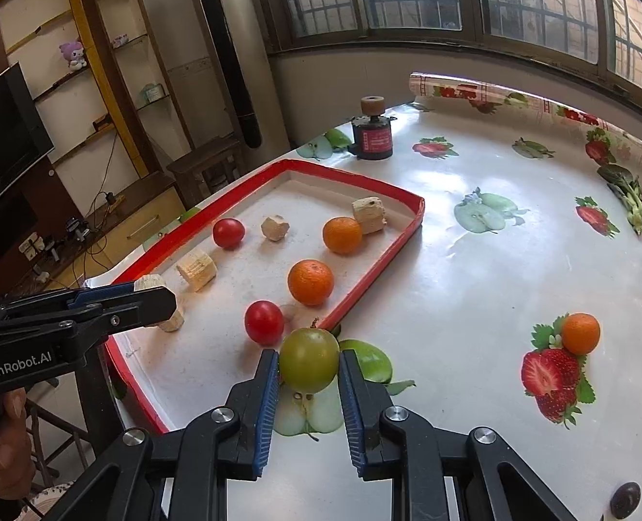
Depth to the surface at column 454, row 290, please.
0.229 m
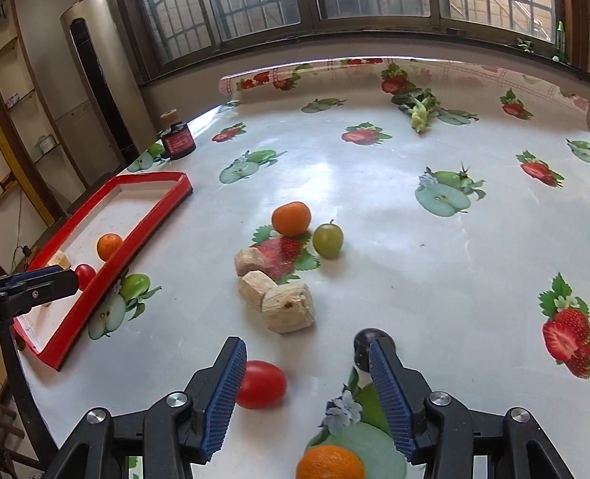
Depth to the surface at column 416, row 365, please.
0.159 m
